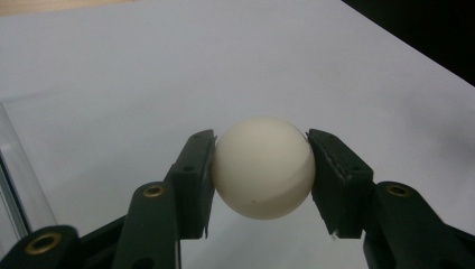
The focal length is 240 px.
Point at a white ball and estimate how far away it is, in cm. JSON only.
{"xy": [262, 159], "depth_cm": 6.8}
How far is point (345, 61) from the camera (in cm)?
36.0
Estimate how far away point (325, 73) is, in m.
0.328
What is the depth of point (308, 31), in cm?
38.6
